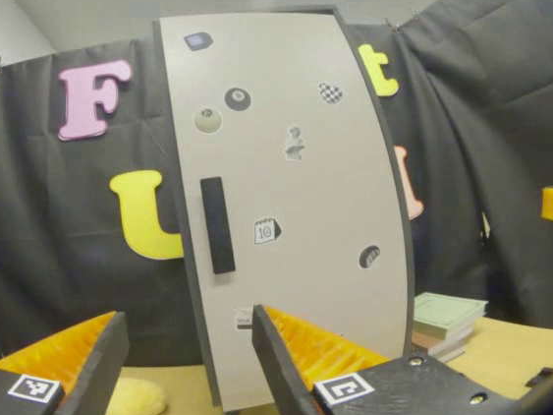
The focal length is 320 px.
Prompt: Which is at a greater distance from the camera, the spot at <153, 273> or the spot at <371, 184>?
Response: the spot at <153, 273>

Prompt: Which would the camera see as farther away: the spot at <436, 111> or the spot at <190, 89>?
Response: the spot at <436, 111>

Prompt: So how far away from us is the spot at <284, 105> in this picture?
Response: 0.598 metres

